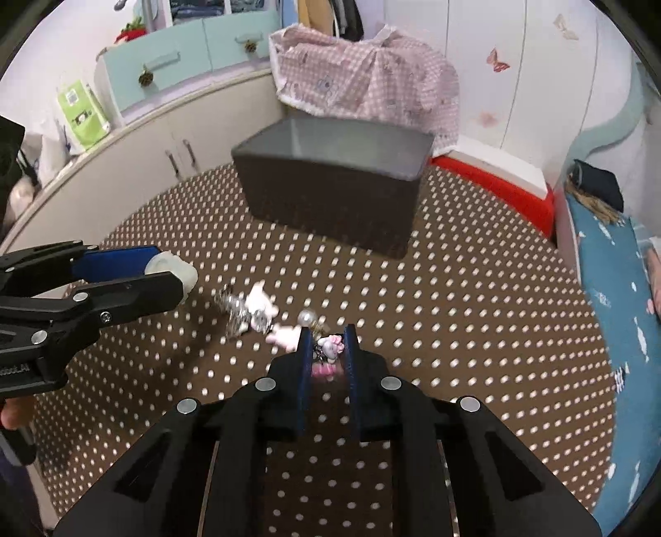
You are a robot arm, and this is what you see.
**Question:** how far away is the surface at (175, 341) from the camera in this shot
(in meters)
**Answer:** 0.153 meters

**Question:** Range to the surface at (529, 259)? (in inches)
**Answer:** 6.8 inches

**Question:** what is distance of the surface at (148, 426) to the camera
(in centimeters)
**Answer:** 11.4 centimeters

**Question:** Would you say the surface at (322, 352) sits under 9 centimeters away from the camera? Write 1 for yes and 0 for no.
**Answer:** 0

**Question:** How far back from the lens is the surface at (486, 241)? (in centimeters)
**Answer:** 18.9 centimeters

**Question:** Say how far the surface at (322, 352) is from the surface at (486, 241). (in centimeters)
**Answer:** 17.0 centimeters

